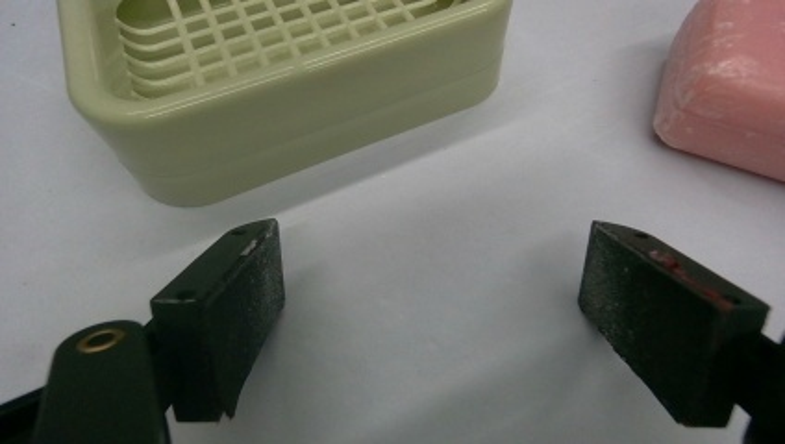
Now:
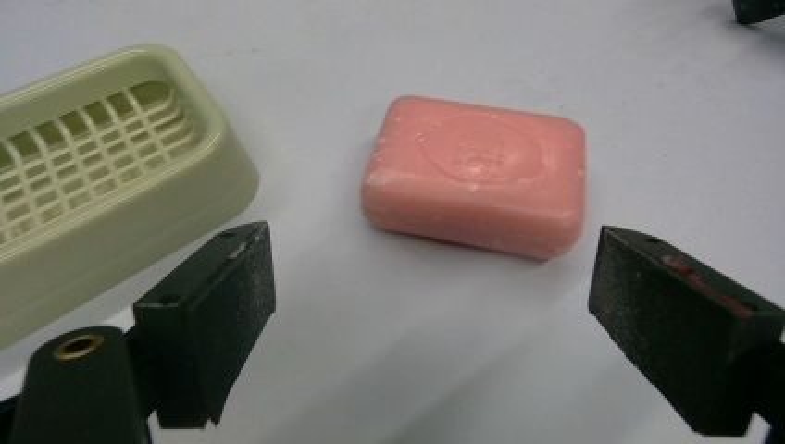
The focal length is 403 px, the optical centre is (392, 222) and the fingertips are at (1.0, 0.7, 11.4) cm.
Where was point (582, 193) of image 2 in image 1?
out of view
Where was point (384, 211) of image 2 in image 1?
[717, 117]
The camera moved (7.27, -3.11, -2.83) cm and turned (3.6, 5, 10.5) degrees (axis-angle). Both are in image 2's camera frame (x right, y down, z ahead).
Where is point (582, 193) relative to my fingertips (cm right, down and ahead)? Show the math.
In image 1: out of view, so can't triangulate
Estimated depth ≈ 13.5 cm
Right of the camera = (x - centre x) × depth / focal length = (582 - 392) × 13.5 / 403 = 6.4 cm
Down from the camera = (y - centre y) × depth / focal length = (193 - 222) × 13.5 / 403 = -1.0 cm
Offset = (right, down, depth) - fingertips = (6.4, -1.0, 13.5) - (1.0, 0.7, 11.4) = (5.4, -1.7, 2.1) cm
Between the fingers? no
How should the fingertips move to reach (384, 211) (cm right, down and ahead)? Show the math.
In image 1: (717, 117)
Lens distortion: small
With the camera's turn undone = (717, 117) rotated by (-3.6, -5, -10.5) degrees = (638, 99)
Disparity in x = 638 - 384 = 254 px
Pixels from centre = 638 - 392 = 246 px
Depth = (focal length × move right - pixels from centre × move ahead) / disparity = (403 × 7.27 - 246 × (-2.83)) / 254 = (2929.81 - (-696.18)) / 254 = 3625.99 / 254 = 14.3 cm
Right of the camera = (x - centre x) × depth / focal length = (384 - 392) × 14.3 / 403 = -0.3 cm
Down from the camera = (y - centre y) × depth / focal length = (211 - 222) × 14.3 / 403 = -0.4 cm
Offset = (right, down, depth) - fingertips = (-0.3, -0.4, 14.3) - (1.0, 0.7, 11.4) = (-1.3, -1.1, 2.9) cm
Between the fingers? no
